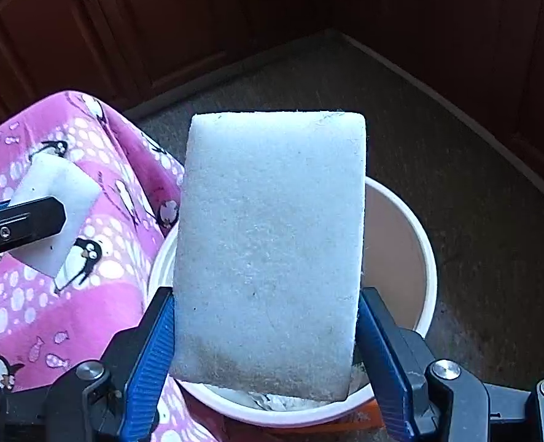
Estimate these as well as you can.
depth at the larger white foam block at x=269, y=251	0.105 m
the spot at pixel x=500, y=217 range from camera	0.834 m
camera distance difference the spot at pixel x=408, y=114 vs the spot at pixel x=392, y=246	0.714 m
the spot at pixel x=242, y=161 range from camera	0.111 m
depth of the spot at pixel x=215, y=21	1.190 m
